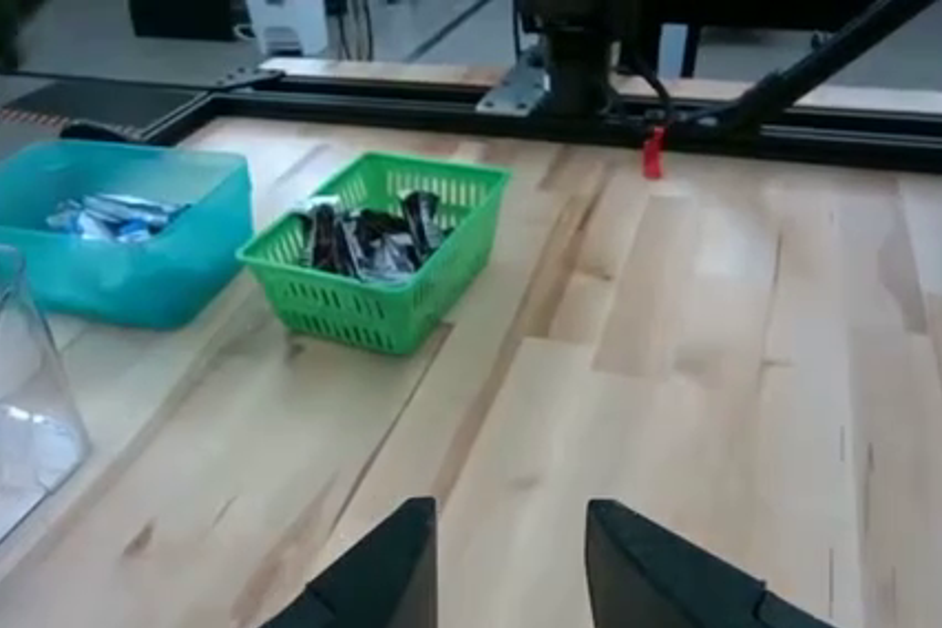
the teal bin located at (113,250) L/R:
Left
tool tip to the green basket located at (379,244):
35.2 centimeters
